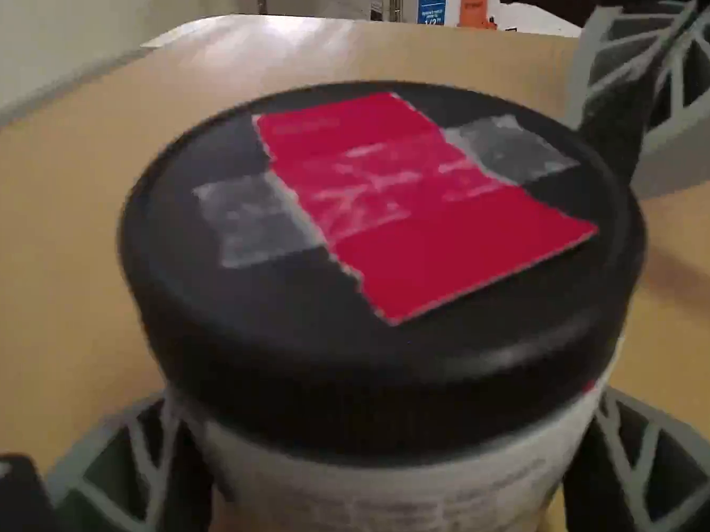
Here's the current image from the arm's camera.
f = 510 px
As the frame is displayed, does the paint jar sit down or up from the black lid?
down
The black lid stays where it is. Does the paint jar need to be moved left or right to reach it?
left
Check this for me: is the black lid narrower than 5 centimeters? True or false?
false
